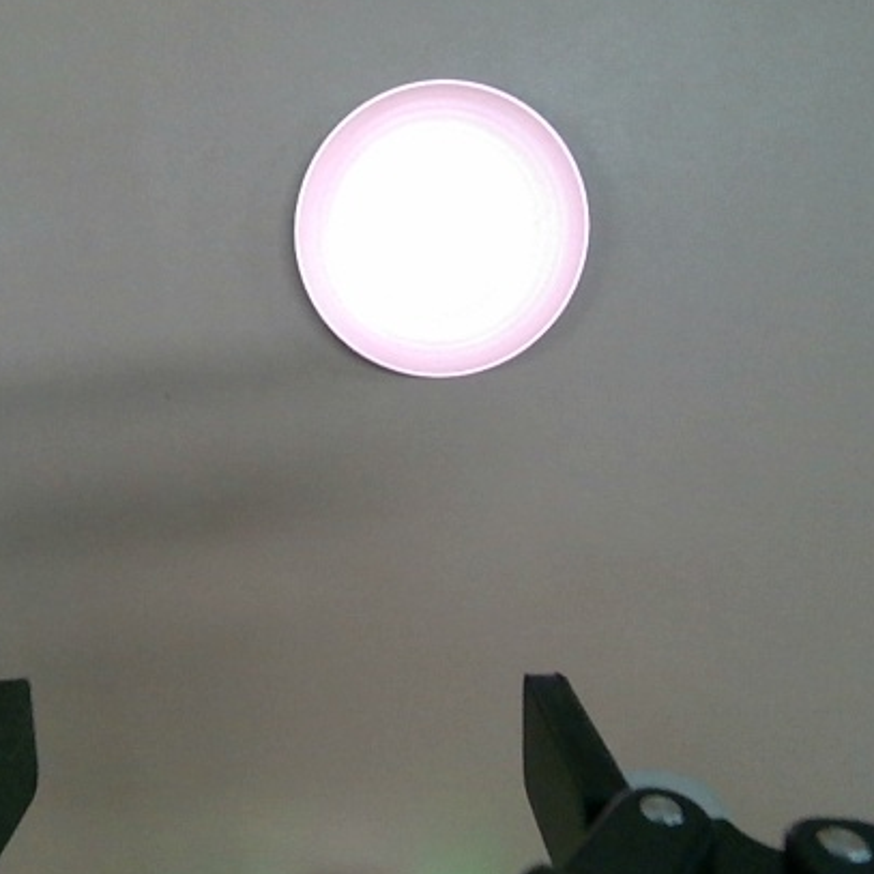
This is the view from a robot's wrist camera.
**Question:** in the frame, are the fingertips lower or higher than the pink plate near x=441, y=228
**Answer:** lower

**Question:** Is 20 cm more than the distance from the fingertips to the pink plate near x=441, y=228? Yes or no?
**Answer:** no

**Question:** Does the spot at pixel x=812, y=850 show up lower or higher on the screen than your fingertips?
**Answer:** lower

